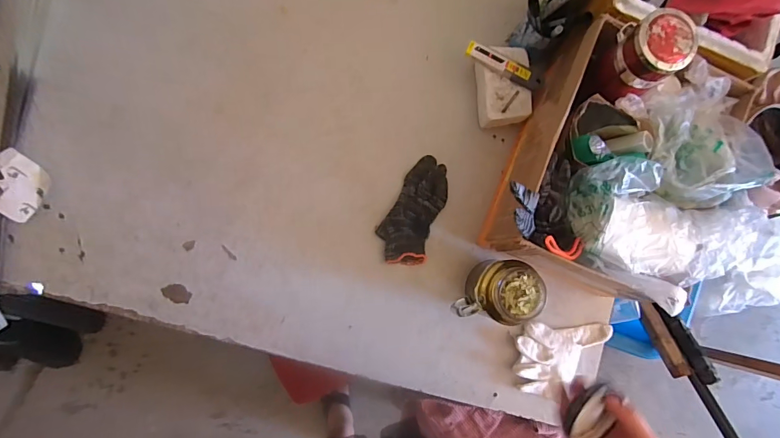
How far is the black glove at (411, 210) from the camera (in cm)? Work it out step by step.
Edge pixels: (433, 156), (393, 263)
Actual size ~ 17.6 cm
Size in the image = sqrt((433 - 393)**2 + (263 - 156)**2) = 114 px
Focal length ~ 390 px
Distance = focal length * actual size / size in the image = 390 * 17.6 / 114 = 60.2 cm
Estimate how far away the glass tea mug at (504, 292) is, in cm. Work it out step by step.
Edge pixels: (452, 304), (545, 303)
Actual size ~ 13.3 cm
Size in the image = sqrt((545 - 452)**2 + (304 - 303)**2) = 93 px
Distance = focal length * actual size / size in the image = 390 * 13.3 / 93 = 55.8 cm
